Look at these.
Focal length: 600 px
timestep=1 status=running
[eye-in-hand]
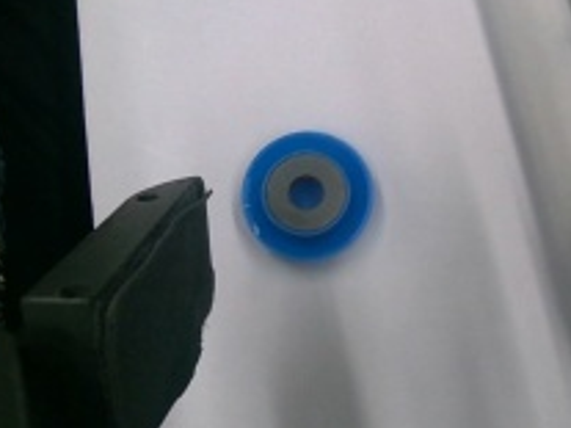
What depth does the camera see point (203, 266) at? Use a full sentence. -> By my estimate, point (203, 266) is 93 millimetres from the camera.
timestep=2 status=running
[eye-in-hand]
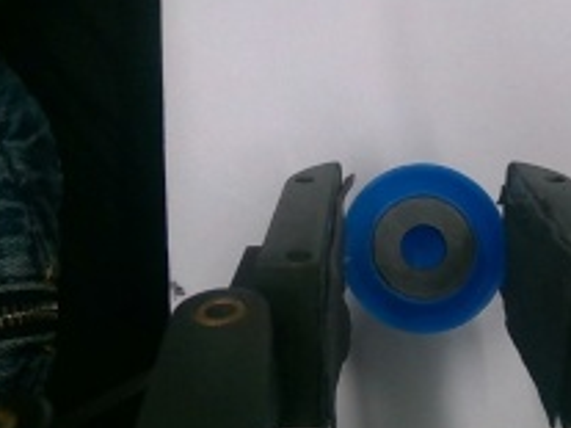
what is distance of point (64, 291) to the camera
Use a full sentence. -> Point (64, 291) lies at roughly 205 millimetres from the camera.
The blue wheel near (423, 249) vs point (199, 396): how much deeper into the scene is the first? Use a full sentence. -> The camera's distance to the blue wheel near (423, 249) is greater than its distance to point (199, 396) by 32 millimetres.
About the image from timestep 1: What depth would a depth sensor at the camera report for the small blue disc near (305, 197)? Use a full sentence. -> In camera coordinates, the small blue disc near (305, 197) has a depth of 131 millimetres.
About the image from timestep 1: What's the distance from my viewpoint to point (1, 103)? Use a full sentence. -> Point (1, 103) lies at roughly 238 millimetres from the camera.
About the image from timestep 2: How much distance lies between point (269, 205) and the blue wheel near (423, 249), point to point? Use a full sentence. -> Point (269, 205) and the blue wheel near (423, 249) sit about 45 millimetres from each other.
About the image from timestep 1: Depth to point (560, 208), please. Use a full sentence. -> Point (560, 208) is at a depth of 131 millimetres.
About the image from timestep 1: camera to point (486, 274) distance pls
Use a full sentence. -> The range from the camera to point (486, 274) is 130 millimetres.
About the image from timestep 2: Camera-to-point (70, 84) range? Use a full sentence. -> Measured from the camera, point (70, 84) is 228 millimetres away.
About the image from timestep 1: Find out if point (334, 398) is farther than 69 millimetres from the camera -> yes
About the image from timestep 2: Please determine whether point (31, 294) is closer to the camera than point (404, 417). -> no
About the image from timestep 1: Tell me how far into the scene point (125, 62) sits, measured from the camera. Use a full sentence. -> The distance from the camera to point (125, 62) is 148 millimetres.
